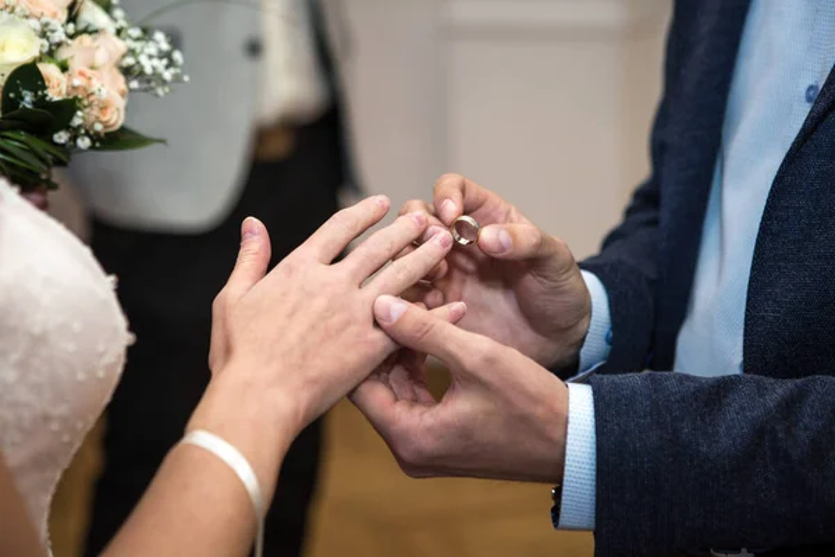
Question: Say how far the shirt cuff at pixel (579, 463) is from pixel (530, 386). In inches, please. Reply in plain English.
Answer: About 2.0 inches apart.

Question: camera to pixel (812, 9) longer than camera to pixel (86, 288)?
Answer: Yes.

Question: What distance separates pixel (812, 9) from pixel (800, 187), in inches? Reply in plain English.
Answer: Just about 5.5 inches.

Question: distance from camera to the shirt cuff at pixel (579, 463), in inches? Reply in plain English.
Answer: Around 32.4 inches.

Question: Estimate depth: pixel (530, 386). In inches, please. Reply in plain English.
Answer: I'd say 32.2 inches.

